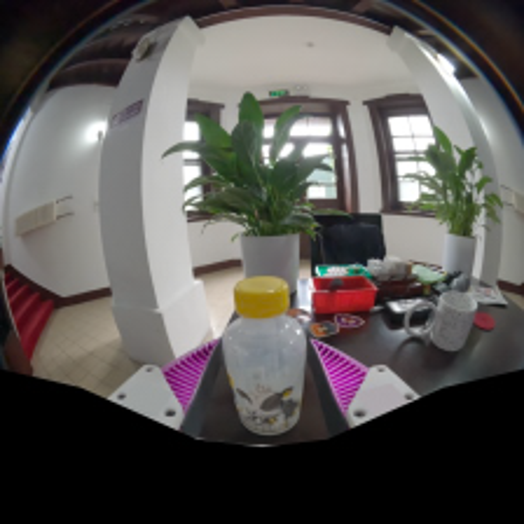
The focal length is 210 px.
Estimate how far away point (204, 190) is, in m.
3.258
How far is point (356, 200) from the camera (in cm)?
299.8
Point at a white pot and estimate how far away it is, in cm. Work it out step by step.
Location: (260, 256)
Opposite edges: (244, 263), (298, 263)
Size in pixels = 298 − 244 = 54 px
True size ≈ 14.0 cm
Depth = focal length × true size / size in pixels = 210 × 14.0 / 54 = 54.4 cm
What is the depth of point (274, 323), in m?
0.143
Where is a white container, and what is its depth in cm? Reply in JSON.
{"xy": [265, 349], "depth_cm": 13.3}
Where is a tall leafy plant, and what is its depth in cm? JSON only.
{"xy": [270, 200], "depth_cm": 47.8}
